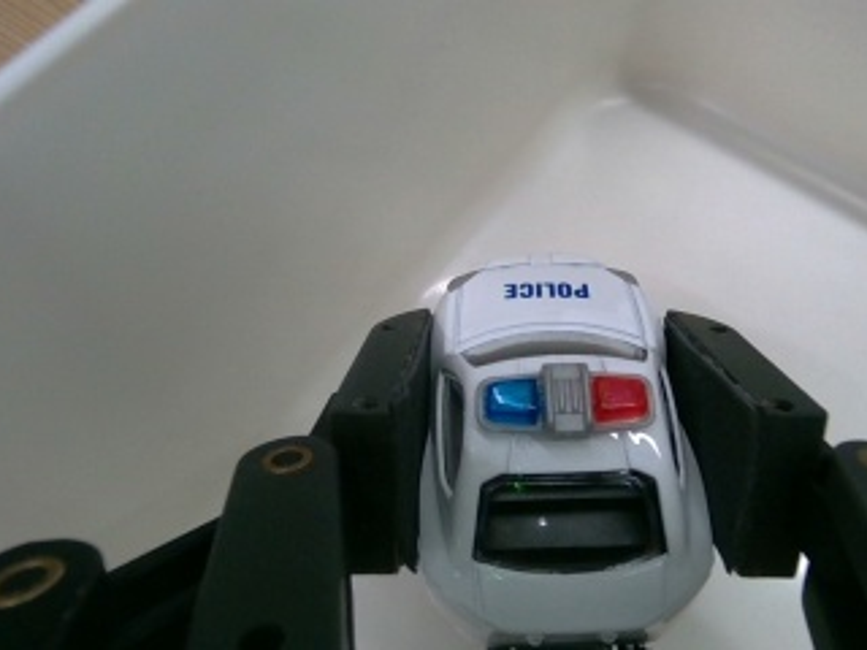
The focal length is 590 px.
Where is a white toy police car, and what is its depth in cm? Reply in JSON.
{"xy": [567, 553], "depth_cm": 7.7}
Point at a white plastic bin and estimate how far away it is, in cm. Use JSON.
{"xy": [226, 174], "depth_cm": 9.1}
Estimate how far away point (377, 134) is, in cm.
11.3
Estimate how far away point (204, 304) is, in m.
0.102
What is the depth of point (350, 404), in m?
0.075
